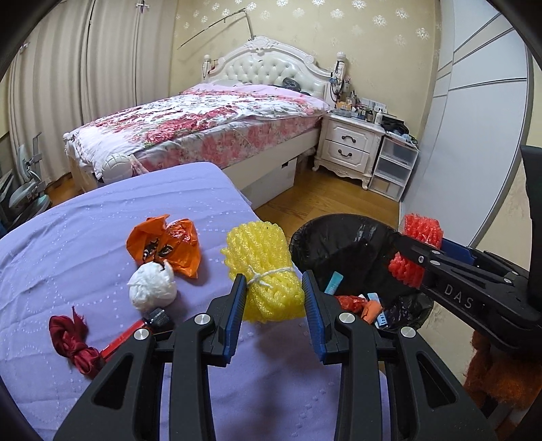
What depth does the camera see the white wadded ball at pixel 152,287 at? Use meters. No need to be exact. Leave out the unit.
0.13
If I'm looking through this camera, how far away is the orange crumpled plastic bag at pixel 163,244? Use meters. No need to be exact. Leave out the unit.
0.17
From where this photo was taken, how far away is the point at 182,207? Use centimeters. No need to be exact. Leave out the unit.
26
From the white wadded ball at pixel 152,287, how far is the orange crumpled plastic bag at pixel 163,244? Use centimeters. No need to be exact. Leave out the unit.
5
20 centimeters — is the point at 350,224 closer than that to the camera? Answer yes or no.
No
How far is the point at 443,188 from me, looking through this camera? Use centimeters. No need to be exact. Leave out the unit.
64
